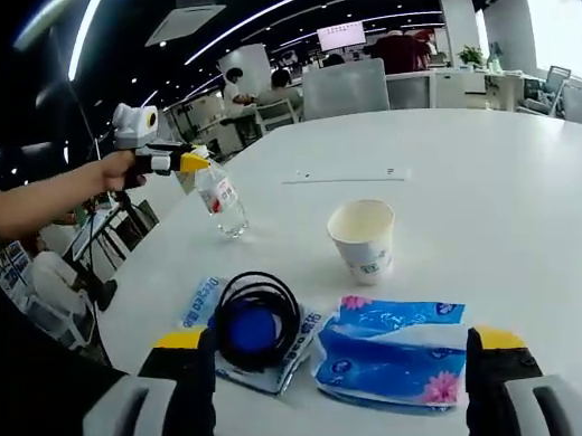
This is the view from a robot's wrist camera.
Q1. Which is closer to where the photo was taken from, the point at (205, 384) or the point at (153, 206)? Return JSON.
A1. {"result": "point at (205, 384)"}

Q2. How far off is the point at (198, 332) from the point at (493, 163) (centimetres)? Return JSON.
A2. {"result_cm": 57}

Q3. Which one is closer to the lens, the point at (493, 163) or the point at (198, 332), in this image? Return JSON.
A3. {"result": "point at (198, 332)"}

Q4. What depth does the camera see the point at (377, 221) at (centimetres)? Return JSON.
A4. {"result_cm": 25}

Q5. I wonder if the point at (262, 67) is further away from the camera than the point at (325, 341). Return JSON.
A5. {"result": true}

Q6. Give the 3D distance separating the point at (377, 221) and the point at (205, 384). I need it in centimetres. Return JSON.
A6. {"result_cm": 23}

